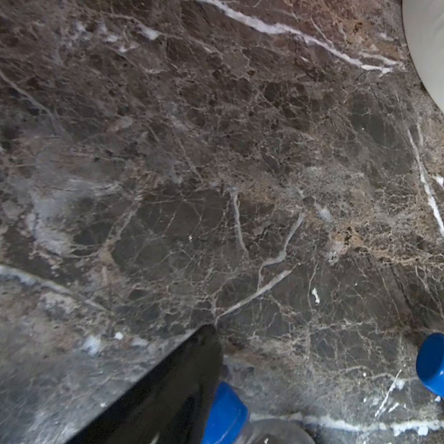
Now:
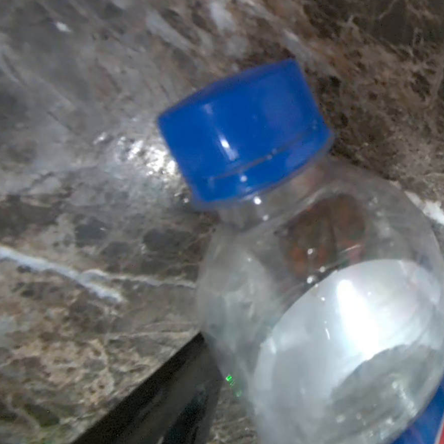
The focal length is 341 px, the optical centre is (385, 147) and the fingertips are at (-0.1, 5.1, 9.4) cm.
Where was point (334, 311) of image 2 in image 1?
out of view
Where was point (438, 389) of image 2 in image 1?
out of view
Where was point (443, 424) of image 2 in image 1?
out of view
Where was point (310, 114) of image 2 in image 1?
[238, 407]
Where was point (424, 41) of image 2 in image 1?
[295, 326]
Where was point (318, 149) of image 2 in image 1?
[244, 424]
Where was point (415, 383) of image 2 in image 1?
out of view
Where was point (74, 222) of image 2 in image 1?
out of view
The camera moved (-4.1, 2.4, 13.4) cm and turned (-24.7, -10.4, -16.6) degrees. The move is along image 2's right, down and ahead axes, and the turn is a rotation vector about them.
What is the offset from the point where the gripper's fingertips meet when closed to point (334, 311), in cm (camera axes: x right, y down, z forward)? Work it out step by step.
In image 1: out of view, so can't triangulate
Depth by eye ~ 7.0 cm
Right of the camera ~ -1.0 cm
Down from the camera ~ 3.2 cm
Offset = (right, down, depth) - fingertips = (-1.0, 3.2, 7.0) - (-0.1, 5.1, 9.4) = (-0.9, -1.9, -2.4) cm
Between the fingers? no
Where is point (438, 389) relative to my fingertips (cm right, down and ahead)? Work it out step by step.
In image 1: out of view, so can't triangulate
Depth by eye ~ 7.9 cm
Right of the camera ~ 1.3 cm
Down from the camera ~ 5.3 cm
Offset = (right, down, depth) - fingertips = (1.3, 5.3, 7.9) - (-0.1, 5.1, 9.4) = (1.4, 0.2, -1.5) cm
Between the fingers? yes
